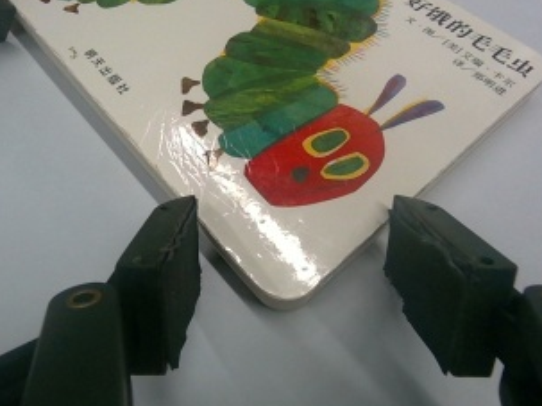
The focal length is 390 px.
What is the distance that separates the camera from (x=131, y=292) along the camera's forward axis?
63mm

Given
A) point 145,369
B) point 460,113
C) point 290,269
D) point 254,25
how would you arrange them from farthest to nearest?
point 254,25
point 460,113
point 290,269
point 145,369

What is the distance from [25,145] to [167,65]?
5.6 cm

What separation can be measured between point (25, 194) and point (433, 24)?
146mm

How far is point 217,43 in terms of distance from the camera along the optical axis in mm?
127

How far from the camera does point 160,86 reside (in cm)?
11.6

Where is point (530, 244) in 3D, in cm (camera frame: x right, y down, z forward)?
(7.4, 1.2, 11.2)

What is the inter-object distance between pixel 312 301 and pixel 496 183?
7.0 cm

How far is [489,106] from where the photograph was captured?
114 mm

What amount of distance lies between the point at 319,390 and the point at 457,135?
3.00 inches

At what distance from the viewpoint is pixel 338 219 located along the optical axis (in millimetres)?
95

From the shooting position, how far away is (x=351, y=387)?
0.093 meters

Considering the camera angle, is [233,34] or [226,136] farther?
[233,34]

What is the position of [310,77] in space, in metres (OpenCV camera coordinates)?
(0.012, -0.038, 0.119)

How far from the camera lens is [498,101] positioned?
11.5 cm

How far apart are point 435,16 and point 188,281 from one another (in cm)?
12.5

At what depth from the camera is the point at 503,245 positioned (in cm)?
11.1

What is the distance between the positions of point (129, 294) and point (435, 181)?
81 mm

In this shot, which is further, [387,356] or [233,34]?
[233,34]

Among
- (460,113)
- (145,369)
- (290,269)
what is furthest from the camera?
(460,113)

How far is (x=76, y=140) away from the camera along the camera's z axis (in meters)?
0.130

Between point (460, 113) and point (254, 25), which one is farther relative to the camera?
point (254, 25)

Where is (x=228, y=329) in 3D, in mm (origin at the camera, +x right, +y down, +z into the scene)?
(-11, 32, 99)
